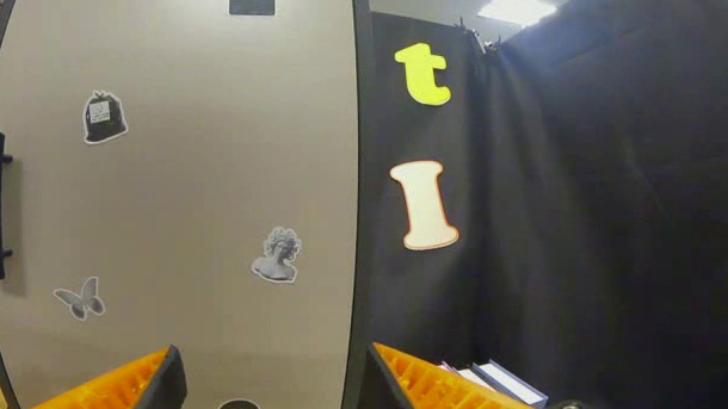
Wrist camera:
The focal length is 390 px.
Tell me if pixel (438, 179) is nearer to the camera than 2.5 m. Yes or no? yes
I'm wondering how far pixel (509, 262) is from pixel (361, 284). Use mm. About 748 mm, straight-line.
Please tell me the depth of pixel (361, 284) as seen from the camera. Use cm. Maybe 33.2 cm.
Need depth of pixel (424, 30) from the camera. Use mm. Its depth is about 1266 mm.
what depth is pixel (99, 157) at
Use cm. 26.8 cm or so.
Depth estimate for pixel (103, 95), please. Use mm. About 267 mm from the camera.
